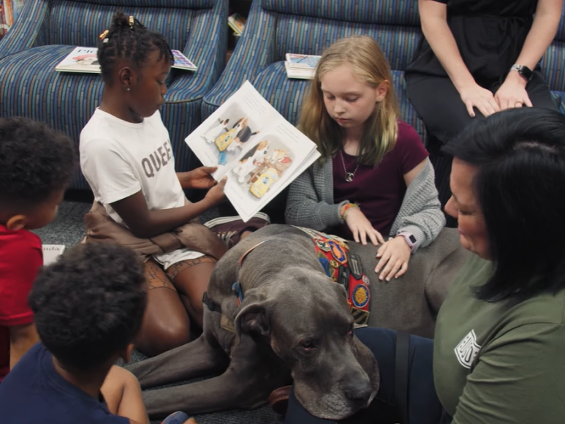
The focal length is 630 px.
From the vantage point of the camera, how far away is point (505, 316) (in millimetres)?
1137

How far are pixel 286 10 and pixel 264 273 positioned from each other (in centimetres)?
185

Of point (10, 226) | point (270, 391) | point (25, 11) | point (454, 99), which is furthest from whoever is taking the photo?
point (25, 11)

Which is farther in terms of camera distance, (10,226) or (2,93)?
(2,93)

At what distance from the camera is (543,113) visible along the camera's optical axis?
112 centimetres

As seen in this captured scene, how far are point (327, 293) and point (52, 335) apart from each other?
0.67m

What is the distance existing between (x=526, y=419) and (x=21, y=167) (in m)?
1.13

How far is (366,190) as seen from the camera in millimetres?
2262

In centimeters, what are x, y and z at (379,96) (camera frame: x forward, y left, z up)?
(215, -33, 39)

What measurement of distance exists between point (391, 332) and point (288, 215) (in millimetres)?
764

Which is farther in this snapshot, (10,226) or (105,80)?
(105,80)

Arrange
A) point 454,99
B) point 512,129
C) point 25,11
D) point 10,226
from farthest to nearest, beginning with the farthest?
1. point 25,11
2. point 454,99
3. point 10,226
4. point 512,129

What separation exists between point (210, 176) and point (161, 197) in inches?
10.8

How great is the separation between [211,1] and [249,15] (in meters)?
0.21

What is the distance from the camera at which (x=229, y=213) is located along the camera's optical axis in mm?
2719

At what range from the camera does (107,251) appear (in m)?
1.22

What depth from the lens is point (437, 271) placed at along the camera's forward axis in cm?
210

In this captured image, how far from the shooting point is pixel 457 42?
104 inches

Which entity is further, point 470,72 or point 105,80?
point 470,72

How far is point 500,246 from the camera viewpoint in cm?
113

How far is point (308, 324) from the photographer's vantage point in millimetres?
1495

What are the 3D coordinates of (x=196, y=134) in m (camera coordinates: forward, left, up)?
(2.37, 0.32, 0.29)

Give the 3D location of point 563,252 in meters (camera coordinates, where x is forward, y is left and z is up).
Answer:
(1.08, -0.49, -0.07)
